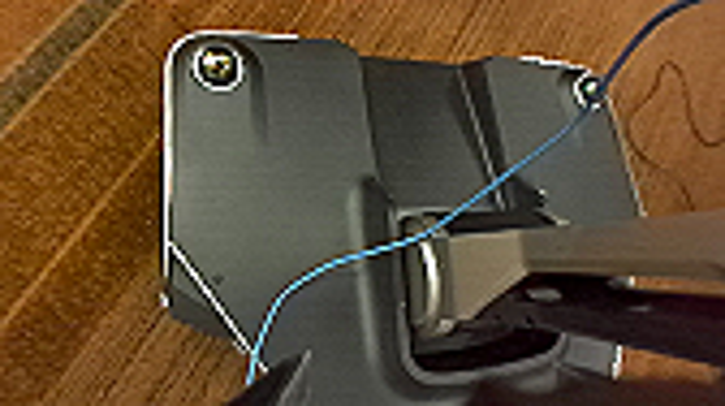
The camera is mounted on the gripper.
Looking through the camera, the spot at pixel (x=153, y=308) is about 0.644 meters away.
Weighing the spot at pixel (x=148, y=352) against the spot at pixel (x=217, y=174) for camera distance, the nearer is the spot at pixel (x=217, y=174).
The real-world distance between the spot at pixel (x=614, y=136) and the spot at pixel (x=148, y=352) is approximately 0.815 meters.
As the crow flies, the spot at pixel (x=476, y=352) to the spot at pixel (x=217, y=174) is 0.342 meters.
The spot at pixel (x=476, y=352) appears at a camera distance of 0.439 meters.
